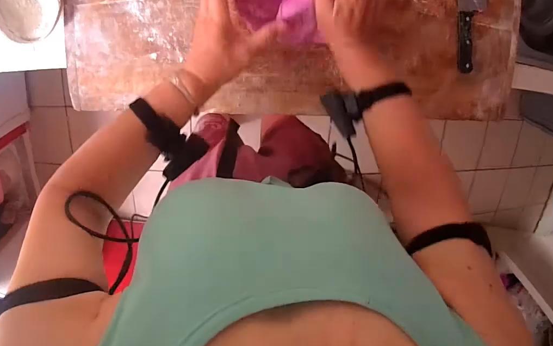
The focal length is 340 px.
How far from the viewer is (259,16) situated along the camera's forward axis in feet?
1.376

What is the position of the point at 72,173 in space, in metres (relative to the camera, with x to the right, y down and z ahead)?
(-0.216, 0.007, 0.310)

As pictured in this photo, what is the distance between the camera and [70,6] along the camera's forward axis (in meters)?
0.423

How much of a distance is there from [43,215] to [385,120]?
1.357 feet

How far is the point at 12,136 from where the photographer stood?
47.69 inches

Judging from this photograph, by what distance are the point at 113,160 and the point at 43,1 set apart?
1.181ft

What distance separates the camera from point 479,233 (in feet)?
0.990

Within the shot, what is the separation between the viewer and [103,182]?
330 mm

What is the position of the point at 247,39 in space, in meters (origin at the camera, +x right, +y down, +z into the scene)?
(-0.034, -0.161, 0.380)

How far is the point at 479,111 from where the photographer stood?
58.6 cm

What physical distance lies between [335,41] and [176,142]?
25.3 cm

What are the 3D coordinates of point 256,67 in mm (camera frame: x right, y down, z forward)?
(-30, -165, 505)

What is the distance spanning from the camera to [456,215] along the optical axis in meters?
0.325

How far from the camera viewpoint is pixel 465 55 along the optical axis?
0.509 metres

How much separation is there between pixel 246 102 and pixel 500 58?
51.4cm

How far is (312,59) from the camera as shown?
20.15 inches
